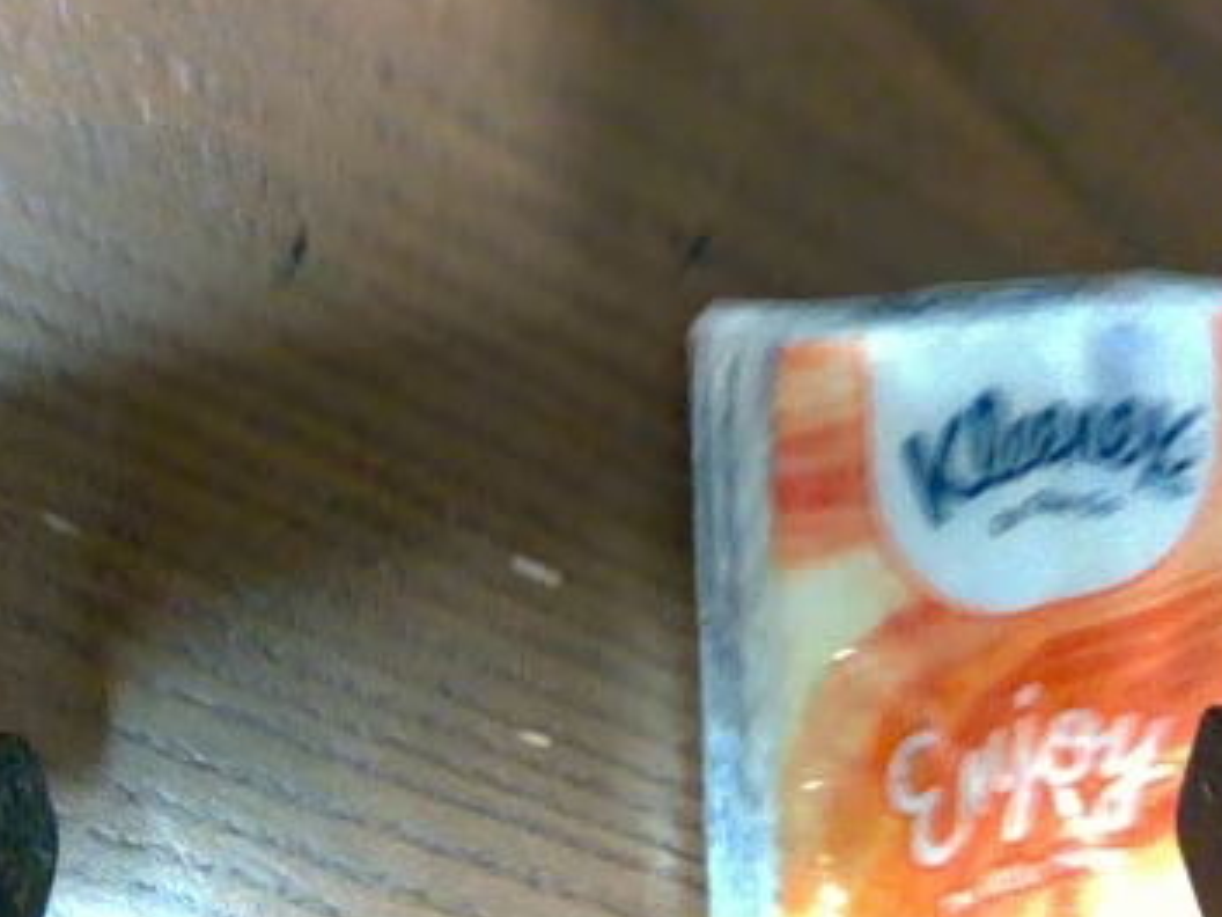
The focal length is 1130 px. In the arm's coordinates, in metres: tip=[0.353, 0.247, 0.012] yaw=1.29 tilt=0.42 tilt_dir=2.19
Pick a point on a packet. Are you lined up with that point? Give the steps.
Packet: at (991, 449)
Going straight down, the gripper lands at: (535, 734)
Error right in the picture: about 0.032 m
Error up in the picture: about 0.032 m
Picture right, in the arm's axes = (cos(yaw), sin(yaw)) = (cos(1.29), sin(1.29)) = (0.277, 0.961)
Picture up, in the arm's axes = (-sin(yaw), cos(yaw)) = (-0.961, 0.277)
Move = error right * picture right + error up * picture up = 0.032 * (0.277, 0.961) + 0.032 * (-0.961, 0.277) = (-0.022, 0.040) m
Target = tip + move = (0.353, 0.247) + (-0.022, 0.040) = (0.331, 0.287) m
Distance to move = sqrt((-0.022)^2 + 0.040^2) = 0.046 m
Lined up (within 0.02 m)? 0.046 >= 0.02, so no
